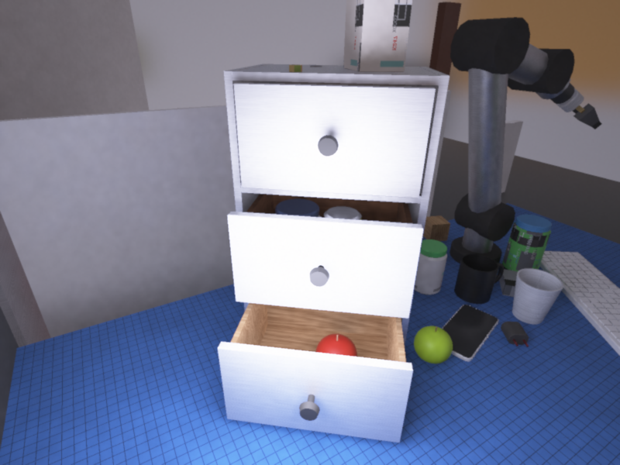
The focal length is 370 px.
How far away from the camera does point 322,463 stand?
0.52 meters

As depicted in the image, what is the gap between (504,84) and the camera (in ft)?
2.45

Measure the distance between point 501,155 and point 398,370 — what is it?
1.960ft

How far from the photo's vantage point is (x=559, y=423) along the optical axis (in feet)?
1.88

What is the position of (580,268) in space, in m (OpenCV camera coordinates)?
(0.684, 0.091, 0.942)

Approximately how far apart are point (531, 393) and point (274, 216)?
1.720ft

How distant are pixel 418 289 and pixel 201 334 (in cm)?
48.7

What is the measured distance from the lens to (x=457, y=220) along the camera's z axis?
0.98m

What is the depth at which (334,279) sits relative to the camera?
51.8 centimetres

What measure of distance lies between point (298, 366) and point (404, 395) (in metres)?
0.14

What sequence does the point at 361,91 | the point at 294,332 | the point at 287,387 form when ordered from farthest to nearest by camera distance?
the point at 294,332 → the point at 287,387 → the point at 361,91

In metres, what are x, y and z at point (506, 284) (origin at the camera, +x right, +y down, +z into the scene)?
(0.452, 0.119, 0.855)

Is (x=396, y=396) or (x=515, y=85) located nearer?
(x=396, y=396)

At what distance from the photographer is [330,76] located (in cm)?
47.4

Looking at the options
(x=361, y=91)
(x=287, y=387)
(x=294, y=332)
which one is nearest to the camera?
(x=361, y=91)

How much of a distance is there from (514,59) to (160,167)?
0.89m

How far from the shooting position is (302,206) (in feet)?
1.95

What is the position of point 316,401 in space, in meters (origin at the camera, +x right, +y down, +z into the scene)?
(0.009, 0.235, 0.515)

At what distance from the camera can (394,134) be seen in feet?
1.58

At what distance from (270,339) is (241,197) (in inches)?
11.65

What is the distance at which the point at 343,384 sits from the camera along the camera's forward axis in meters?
0.49

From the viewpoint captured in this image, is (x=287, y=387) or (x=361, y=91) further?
(x=287, y=387)

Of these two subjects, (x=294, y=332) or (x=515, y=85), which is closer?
(x=294, y=332)
